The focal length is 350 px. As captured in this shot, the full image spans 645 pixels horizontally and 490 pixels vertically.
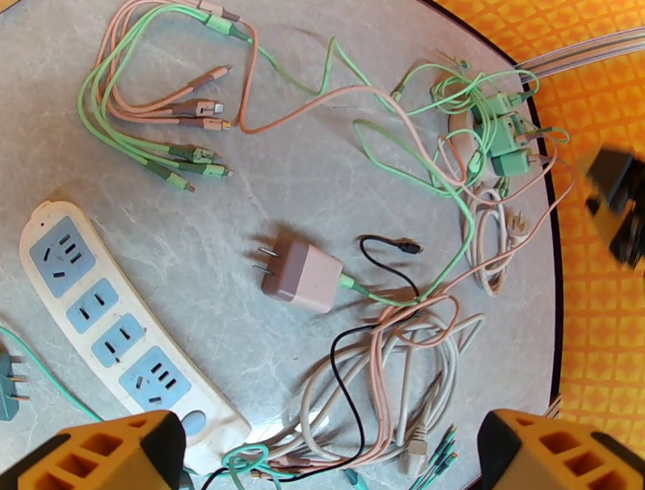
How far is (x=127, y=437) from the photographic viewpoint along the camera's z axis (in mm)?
66

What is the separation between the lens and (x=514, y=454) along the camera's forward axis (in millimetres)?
65

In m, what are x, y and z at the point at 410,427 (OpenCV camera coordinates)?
(0.087, 0.178, 0.297)

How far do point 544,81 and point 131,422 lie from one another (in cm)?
86.3

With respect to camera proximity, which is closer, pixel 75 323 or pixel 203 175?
pixel 75 323

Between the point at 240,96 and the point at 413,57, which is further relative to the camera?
the point at 413,57

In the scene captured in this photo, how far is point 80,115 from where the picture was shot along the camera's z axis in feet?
0.57

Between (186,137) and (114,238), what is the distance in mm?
85

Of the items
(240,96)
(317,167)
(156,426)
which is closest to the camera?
(156,426)

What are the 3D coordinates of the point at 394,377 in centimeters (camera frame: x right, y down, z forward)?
(6.6, 12.1, 29.8)

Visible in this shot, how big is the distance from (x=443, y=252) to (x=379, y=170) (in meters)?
0.11

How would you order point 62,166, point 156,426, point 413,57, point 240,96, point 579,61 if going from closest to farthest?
point 156,426
point 62,166
point 240,96
point 413,57
point 579,61

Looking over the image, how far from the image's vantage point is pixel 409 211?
1.068ft

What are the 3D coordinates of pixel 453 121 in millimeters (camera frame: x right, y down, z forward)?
(155, -148, 372)

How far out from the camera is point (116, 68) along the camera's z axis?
0.19 metres

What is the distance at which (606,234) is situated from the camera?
27.9 cm

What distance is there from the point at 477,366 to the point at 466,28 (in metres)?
0.55

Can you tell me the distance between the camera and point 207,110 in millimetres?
221

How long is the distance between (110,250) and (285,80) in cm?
19.1

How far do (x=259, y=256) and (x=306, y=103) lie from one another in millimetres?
135

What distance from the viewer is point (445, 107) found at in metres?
0.37

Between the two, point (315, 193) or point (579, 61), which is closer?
point (315, 193)

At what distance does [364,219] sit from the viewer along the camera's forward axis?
29.5 cm
